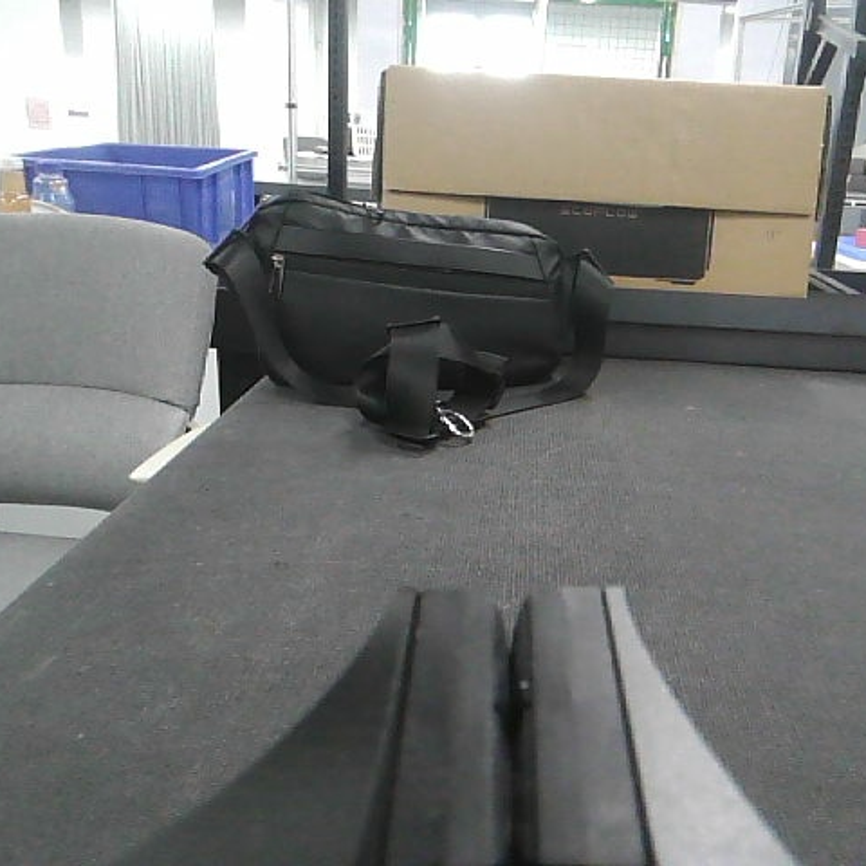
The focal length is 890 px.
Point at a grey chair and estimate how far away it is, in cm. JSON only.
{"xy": [64, 361], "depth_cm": 120.5}
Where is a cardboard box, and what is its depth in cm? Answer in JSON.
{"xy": [605, 172], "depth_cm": 90.8}
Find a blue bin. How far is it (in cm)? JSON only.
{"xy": [138, 181], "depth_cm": 145.3}
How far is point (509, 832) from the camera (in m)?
0.073
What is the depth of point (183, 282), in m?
1.175
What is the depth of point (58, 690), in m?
0.373
